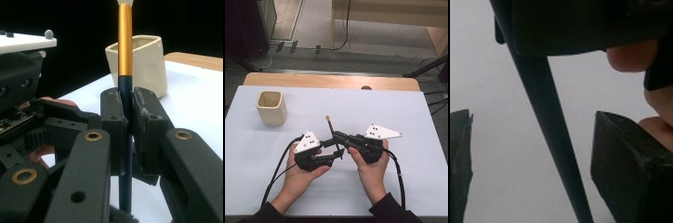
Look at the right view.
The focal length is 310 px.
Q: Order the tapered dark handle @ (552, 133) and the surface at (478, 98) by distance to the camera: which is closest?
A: The tapered dark handle @ (552, 133).
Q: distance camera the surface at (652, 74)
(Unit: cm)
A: 12.6 centimeters.
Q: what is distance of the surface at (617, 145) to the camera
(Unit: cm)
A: 9.3 centimeters.
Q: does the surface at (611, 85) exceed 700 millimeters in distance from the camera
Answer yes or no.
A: No.
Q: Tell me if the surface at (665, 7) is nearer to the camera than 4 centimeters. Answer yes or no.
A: No.
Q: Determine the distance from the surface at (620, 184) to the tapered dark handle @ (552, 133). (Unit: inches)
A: 0.9 inches.
